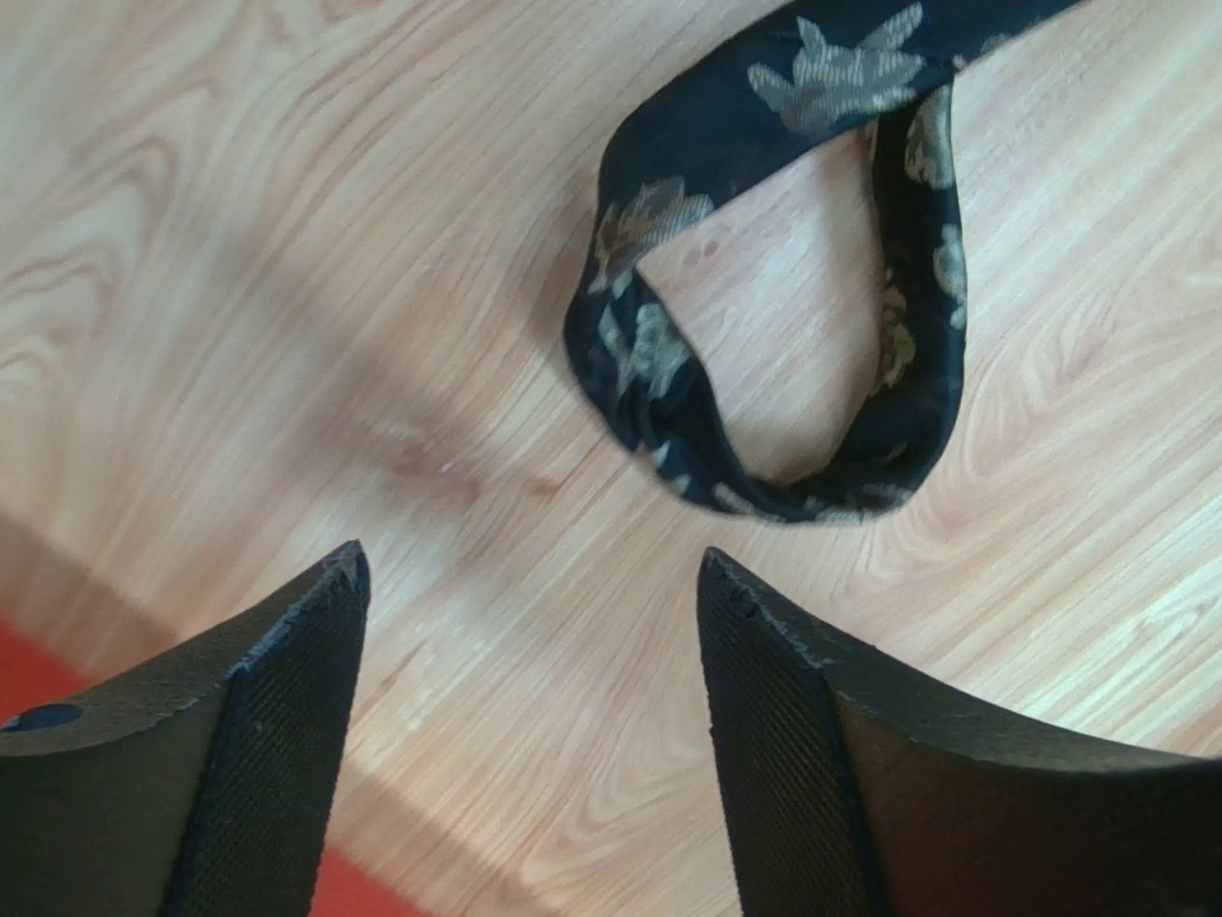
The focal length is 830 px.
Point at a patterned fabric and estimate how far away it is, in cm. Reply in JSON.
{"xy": [843, 65], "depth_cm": 15.3}
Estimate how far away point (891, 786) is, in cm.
6.9
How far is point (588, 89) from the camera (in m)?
0.195
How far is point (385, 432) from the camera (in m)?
0.220
